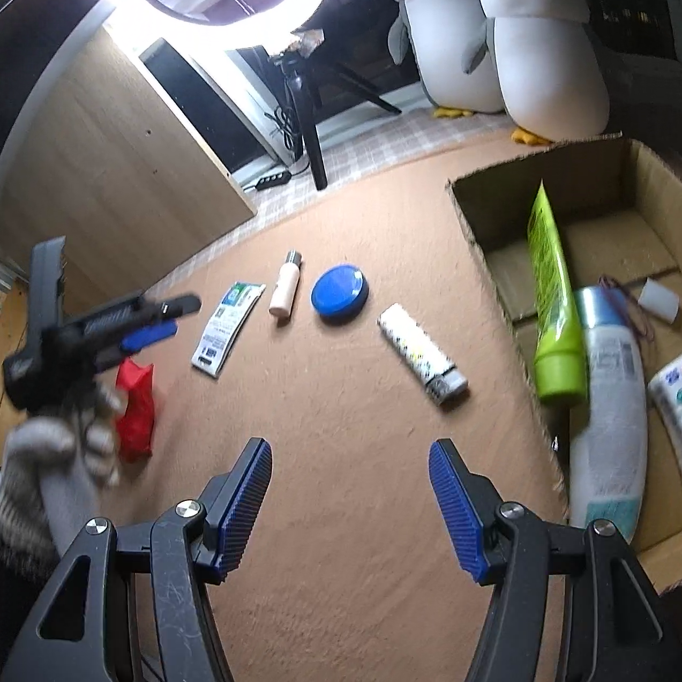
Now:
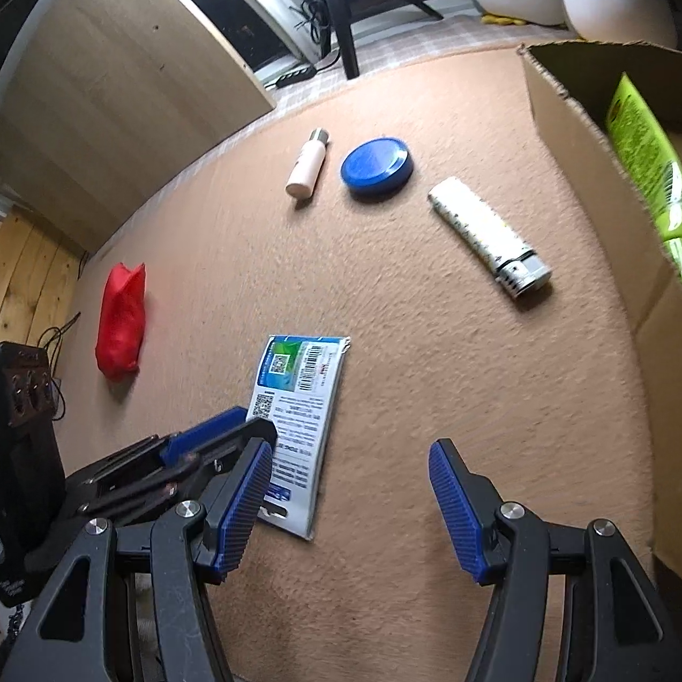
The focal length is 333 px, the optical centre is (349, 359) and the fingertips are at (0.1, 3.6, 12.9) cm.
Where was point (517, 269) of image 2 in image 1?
[440, 382]
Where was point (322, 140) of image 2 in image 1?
[296, 262]
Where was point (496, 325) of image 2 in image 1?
[426, 425]
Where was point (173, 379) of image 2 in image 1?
[184, 464]
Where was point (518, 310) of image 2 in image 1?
[442, 413]
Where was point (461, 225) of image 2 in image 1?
[401, 347]
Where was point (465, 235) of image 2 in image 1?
[404, 356]
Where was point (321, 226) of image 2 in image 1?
[297, 344]
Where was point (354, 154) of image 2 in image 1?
[321, 281]
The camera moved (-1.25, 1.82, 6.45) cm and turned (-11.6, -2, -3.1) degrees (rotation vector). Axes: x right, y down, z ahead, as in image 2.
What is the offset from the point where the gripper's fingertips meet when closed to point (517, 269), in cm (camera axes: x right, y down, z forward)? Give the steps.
In image 1: (440, 382)
Lens distortion: too large to triangulate
Depth ≈ 13.3 cm
Right of the camera ≈ 7.6 cm
Down from the camera ≈ -4.1 cm
Offset = (right, down, depth) - fingertips = (7.6, -4.1, 13.3) - (0.1, 3.6, 12.9) = (7.5, -7.7, 0.4) cm
Between the fingers? no
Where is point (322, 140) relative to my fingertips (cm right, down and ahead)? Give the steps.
In image 1: (296, 262)
Lens distortion: too large to triangulate
Depth ≈ 22.9 cm
Right of the camera ≈ -2.2 cm
Down from the camera ≈ -18.0 cm
Offset = (right, down, depth) - fingertips = (-2.2, -18.0, 22.9) - (0.1, 3.6, 12.9) = (-2.3, -21.6, 10.0) cm
Between the fingers? no
